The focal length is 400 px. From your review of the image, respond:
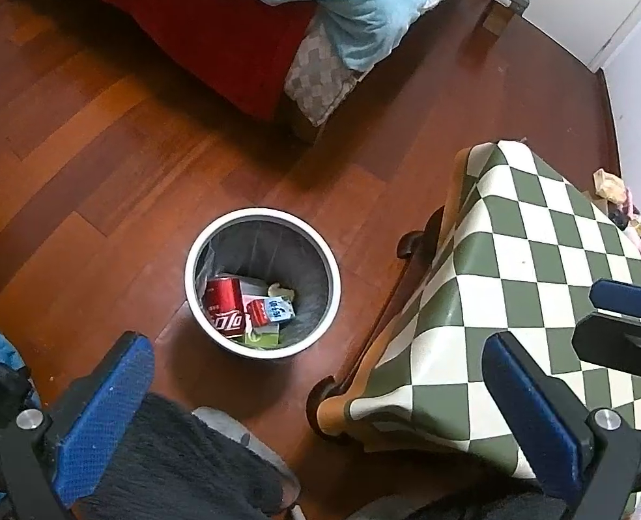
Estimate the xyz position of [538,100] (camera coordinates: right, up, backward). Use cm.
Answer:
(105.8, 74.1, -161.0)

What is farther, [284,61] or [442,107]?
[442,107]

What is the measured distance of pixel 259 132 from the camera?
1.061 meters

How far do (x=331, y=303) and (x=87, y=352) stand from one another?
1.724ft

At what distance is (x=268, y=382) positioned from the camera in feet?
2.662

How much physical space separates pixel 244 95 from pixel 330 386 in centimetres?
72.4

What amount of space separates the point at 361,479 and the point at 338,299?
443mm

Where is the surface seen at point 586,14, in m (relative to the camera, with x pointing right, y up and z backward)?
(1.788, 1.562, -1.837)

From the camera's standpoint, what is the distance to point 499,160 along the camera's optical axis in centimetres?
65.2

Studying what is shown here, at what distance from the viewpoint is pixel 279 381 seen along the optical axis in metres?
0.819

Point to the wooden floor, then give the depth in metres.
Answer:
[131, 140], 0.940 metres

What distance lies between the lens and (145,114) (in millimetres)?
983

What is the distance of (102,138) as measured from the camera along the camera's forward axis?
917 millimetres

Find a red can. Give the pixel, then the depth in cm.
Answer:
(227,304), 69.2 cm

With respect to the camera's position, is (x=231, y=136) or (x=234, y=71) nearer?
(x=234, y=71)

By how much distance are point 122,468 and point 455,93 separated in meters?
1.562

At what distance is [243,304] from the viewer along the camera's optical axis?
2.347ft

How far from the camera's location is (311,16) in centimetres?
71.4

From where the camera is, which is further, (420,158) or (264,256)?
(420,158)
